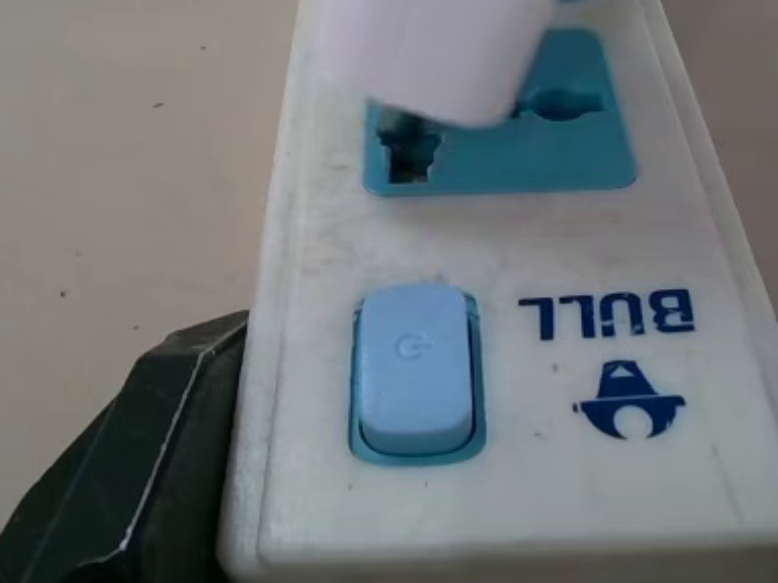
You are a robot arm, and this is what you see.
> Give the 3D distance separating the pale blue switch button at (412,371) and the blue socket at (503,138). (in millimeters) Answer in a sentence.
The Euclidean distance from the pale blue switch button at (412,371) to the blue socket at (503,138) measures 35mm.
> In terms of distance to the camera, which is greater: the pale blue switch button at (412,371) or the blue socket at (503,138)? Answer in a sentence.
Depth comparison of the pale blue switch button at (412,371) and the blue socket at (503,138): the farther is the blue socket.
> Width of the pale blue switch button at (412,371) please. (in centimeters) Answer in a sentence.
The real-world width of the pale blue switch button at (412,371) is close to 1.2cm.
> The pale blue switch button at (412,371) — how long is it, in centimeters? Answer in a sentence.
The object referred to as the pale blue switch button at (412,371) is roughly 1.8cm long.
